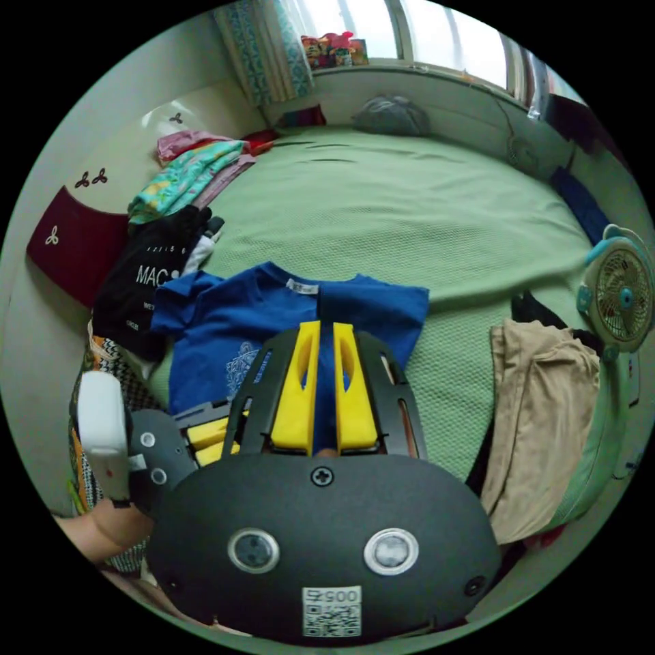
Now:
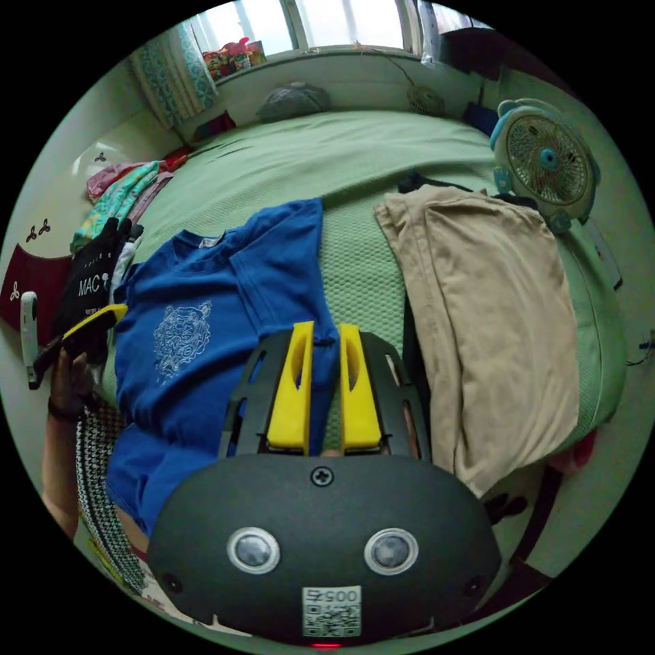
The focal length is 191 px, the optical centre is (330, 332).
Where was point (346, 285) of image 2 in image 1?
[453, 403]
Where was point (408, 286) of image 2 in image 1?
[496, 422]
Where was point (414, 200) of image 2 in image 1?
[527, 343]
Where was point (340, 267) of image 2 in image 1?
[454, 385]
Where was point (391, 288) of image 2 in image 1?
[483, 415]
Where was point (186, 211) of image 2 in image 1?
[282, 228]
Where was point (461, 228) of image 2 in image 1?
[547, 382]
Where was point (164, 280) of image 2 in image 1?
[264, 323]
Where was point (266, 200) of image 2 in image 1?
[387, 263]
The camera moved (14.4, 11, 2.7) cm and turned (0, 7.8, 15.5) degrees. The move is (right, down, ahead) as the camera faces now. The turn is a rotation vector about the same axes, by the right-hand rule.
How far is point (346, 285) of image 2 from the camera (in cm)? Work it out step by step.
Match in image 1: (453, 403)
Lens distortion: too large to triangulate
Depth by eye ~ 22.2 cm
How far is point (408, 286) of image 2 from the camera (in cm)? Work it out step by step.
Match in image 1: (496, 422)
Lens distortion: too large to triangulate
Depth by eye ~ 18.8 cm
